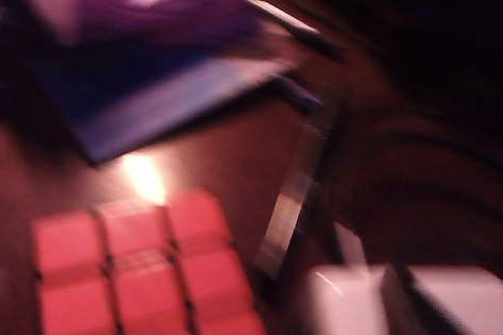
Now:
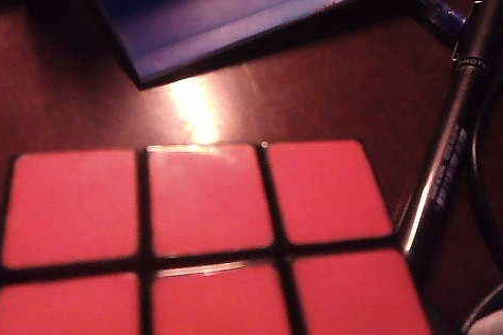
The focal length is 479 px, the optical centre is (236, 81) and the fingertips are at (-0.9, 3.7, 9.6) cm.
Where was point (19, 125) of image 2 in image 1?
[11, 201]
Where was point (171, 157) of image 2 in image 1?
[115, 217]
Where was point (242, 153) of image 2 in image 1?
[153, 211]
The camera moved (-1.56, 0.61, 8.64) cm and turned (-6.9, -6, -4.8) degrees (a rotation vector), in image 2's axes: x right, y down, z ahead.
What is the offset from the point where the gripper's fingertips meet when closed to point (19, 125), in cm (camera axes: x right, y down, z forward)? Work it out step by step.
Same point in image 1: (11, 201)
Lens distortion: small
With the camera's turn undone = (11, 201) rotated by (6.9, 6, 4.8) degrees = (67, 122)
Shift in x = 67 - 19 = 48 px
Pixels from centre = 67 - 236 = -169 px
Depth = (focal length * move right - pixels from centre * move ahead) / shift = (479 * (-1.56) - (-169) * 8.64) / 48 = (-747.24 - (-1460.16)) / 48 = 712.92 / 48 = 14.9 cm
Right of the camera = (x - centre x) * depth / focal length = (19 - 236) * 14.9 / 479 = -6.8 cm
Down from the camera = (y - centre y) * depth / focal length = (125 - 81) * 14.9 / 479 = 1.4 cm
From the fingertips = (right, down, depth) - fingertips = (-6.8, 1.4, 14.9) - (-0.9, 3.7, 9.6) = (-5.9, -2.3, 5.3) cm
If I closed now, would that point be between the fingertips? no
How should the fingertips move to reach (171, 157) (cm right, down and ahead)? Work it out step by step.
Same point in image 1: (115, 217)
Lens distortion: too large to triangulate
Estimated depth: about 7.8 cm
Right of the camera = (x - centre x) * depth / focal length = (171 - 236) * 7.8 / 479 = -1.1 cm
Down from the camera = (y - centre y) * depth / focal length = (157 - 81) * 7.8 / 479 = 1.2 cm
From the fingertips = (right, down, depth) - fingertips = (-1.1, 1.2, 7.8) - (-0.9, 3.7, 9.6) = (-0.2, -2.5, -1.8) cm
If I closed now, would that point be between the fingertips? no
